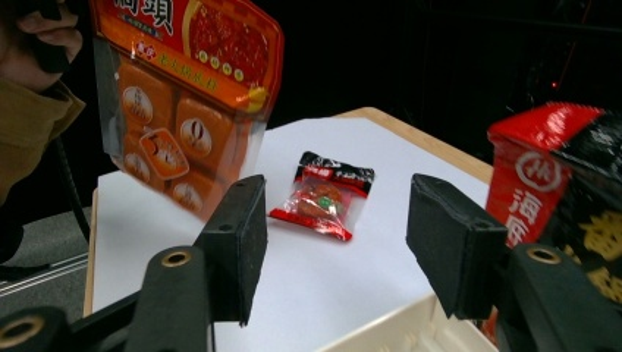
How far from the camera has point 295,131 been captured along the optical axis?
2.067 feet

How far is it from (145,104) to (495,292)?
0.322m

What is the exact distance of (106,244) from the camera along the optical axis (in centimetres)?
40.0

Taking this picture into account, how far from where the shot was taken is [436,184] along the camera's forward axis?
0.305 ft

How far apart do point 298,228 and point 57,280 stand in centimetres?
127.3

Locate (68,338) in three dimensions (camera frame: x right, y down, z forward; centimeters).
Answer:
(-4.1, 2.8, 5.4)

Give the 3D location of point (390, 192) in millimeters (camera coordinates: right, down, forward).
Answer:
(114, 24, 453)

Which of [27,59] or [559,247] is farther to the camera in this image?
[27,59]

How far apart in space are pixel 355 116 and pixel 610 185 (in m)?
0.584

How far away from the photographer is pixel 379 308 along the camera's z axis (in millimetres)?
305

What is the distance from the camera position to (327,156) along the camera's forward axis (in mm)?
545

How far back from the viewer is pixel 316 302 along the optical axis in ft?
1.028

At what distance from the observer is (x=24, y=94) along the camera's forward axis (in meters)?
0.310

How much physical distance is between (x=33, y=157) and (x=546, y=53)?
6.664 ft

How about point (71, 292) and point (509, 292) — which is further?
point (71, 292)

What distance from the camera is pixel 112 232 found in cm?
41.5

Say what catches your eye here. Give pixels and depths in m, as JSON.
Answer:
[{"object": "tray", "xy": [396, 330], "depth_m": 0.250}]

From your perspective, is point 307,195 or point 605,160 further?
point 307,195
